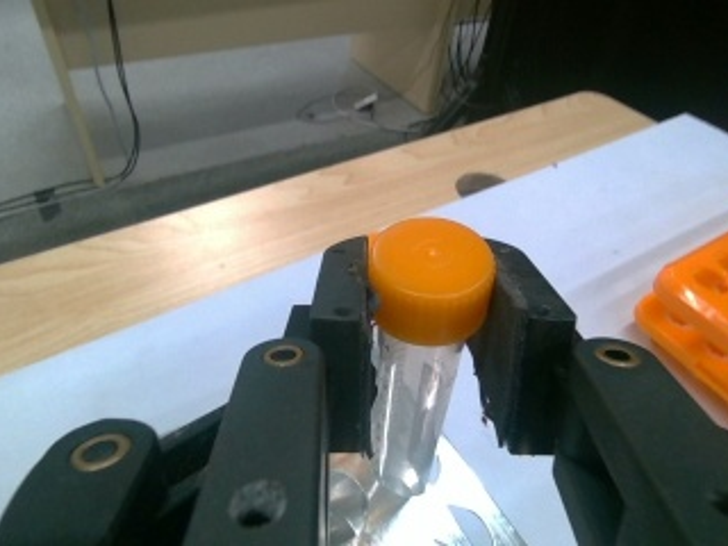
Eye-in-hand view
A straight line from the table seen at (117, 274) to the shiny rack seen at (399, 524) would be 25 cm long.
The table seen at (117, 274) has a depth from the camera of 30 cm.
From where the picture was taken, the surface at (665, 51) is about 105 cm away.
